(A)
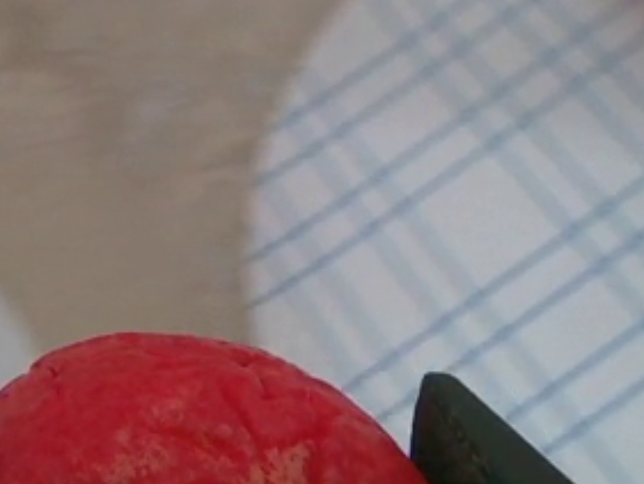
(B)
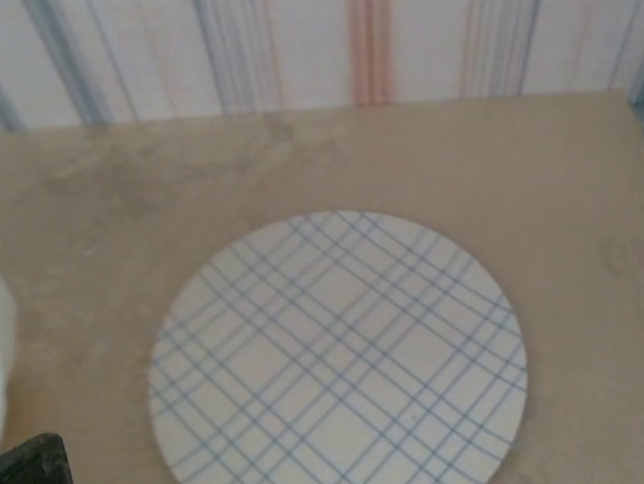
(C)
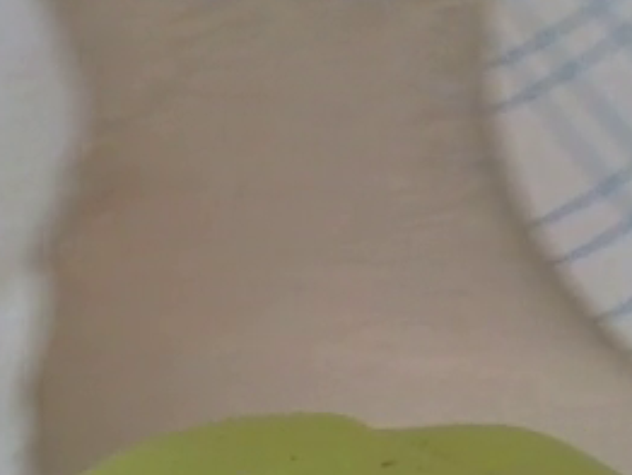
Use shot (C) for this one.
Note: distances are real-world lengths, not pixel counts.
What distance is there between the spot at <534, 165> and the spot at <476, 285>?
About 38 millimetres
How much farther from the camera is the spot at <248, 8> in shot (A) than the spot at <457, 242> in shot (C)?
44 millimetres
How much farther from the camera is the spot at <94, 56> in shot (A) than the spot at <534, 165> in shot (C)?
53 millimetres
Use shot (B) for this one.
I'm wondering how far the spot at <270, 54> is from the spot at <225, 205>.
About 141 millimetres
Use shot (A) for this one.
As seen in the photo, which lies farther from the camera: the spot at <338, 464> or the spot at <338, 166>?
The spot at <338, 166>
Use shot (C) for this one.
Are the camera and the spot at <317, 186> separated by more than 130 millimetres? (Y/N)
Y
